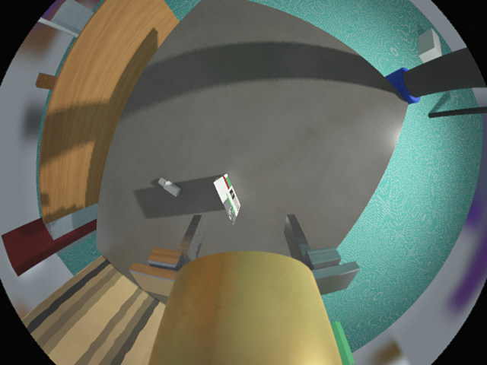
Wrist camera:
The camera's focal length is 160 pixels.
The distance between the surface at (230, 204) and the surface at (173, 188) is 12.0 cm.
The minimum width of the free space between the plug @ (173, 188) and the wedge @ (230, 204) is 7.2 cm.
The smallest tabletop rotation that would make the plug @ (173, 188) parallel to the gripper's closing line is 30 deg.
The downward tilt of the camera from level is 79 deg.
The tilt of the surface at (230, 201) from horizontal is 90 deg.
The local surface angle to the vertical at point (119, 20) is 0 deg.
